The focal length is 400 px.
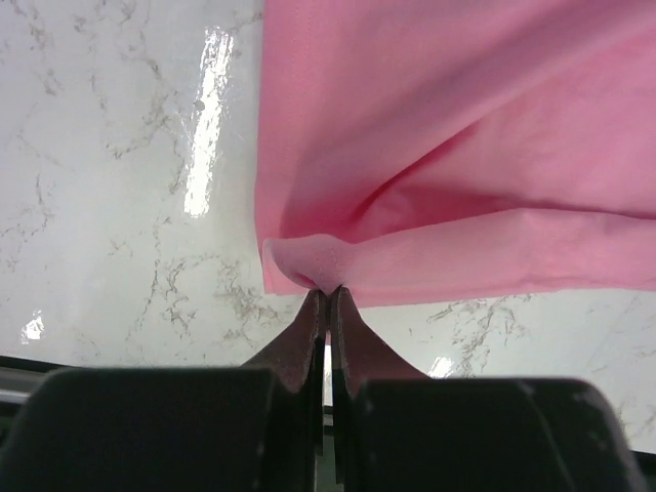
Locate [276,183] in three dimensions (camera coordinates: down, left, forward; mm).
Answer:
(-34, 31, 217)

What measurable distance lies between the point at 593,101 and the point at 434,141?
0.092 m

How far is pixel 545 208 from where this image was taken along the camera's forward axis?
0.781 feet

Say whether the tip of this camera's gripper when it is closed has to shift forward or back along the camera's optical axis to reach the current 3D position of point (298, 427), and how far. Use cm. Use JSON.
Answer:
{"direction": "back", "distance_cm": 10.0}

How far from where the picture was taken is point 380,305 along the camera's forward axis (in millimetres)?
254

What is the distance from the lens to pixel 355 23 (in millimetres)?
188

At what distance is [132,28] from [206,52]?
3.4cm

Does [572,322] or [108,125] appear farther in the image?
[572,322]

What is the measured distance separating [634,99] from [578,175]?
1.84 inches

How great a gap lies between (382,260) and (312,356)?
0.140 m

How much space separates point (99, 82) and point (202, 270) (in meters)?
0.110

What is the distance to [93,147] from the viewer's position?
0.666ft

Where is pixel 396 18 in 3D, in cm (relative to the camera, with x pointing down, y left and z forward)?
(-10.8, -3.0, 18.8)

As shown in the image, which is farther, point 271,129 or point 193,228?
point 193,228

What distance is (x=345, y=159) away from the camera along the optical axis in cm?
21.0

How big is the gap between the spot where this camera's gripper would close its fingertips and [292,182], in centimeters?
8.8

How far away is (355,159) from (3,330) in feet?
0.786

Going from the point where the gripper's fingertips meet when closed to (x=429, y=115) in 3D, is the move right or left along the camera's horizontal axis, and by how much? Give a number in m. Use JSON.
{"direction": "right", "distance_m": 0.051}

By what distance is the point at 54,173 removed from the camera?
20.7cm

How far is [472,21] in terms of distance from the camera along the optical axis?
19.1cm

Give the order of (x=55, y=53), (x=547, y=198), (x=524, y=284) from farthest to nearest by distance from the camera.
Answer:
(x=524, y=284) → (x=547, y=198) → (x=55, y=53)

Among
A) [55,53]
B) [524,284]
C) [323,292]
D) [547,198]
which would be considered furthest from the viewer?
[524,284]

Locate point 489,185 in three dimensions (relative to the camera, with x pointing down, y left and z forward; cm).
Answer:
(-3.5, -8.8, 22.7)

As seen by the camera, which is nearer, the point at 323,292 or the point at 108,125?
the point at 323,292

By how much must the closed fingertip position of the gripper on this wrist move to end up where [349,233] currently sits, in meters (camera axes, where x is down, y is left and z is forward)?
(-0.027, -0.010, 0.077)

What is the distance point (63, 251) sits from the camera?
0.227 m

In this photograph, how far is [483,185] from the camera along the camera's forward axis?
226mm
